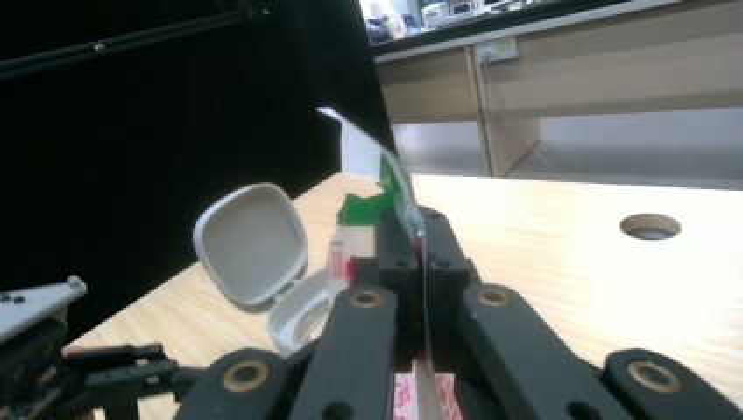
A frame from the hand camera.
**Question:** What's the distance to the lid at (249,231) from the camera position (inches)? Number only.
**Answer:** 10.2

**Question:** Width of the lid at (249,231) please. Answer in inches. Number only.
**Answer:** 2.9

